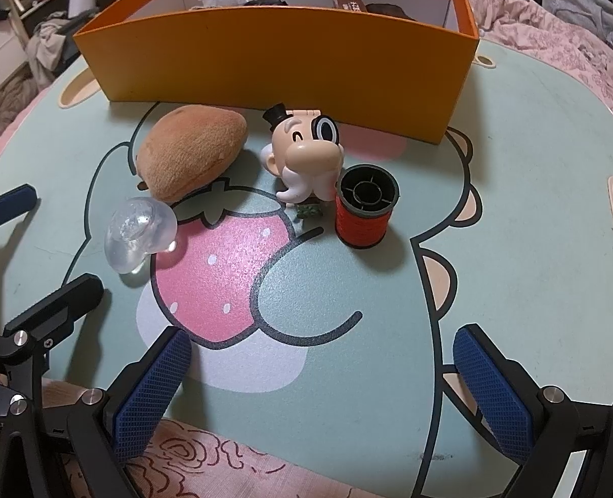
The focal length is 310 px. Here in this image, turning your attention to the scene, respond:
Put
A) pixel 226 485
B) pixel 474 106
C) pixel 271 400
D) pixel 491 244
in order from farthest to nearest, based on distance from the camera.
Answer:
pixel 474 106
pixel 491 244
pixel 271 400
pixel 226 485

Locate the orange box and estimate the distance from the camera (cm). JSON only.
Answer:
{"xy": [282, 62], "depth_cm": 12.9}

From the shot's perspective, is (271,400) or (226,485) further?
(271,400)

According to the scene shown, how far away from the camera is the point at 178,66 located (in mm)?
143

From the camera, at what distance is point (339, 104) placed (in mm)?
145

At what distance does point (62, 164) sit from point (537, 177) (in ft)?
1.010

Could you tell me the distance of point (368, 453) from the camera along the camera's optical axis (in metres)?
0.093

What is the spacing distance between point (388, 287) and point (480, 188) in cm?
7.4

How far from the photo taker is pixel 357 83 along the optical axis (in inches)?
5.08

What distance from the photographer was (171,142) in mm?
116

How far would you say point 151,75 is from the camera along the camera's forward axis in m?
0.154

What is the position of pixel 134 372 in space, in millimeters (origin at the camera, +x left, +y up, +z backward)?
(51, -37, -78)

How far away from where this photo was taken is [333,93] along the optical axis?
13.9cm

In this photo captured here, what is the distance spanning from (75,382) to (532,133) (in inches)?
11.60

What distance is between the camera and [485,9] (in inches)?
20.62

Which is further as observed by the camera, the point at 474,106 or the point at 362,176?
the point at 474,106

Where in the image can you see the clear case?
(137, 234)

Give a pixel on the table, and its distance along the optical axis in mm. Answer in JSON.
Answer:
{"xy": [525, 199], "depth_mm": 134}

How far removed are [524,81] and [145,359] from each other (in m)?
0.300

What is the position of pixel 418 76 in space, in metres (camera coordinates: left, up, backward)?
(-0.048, 0.075, -0.114)
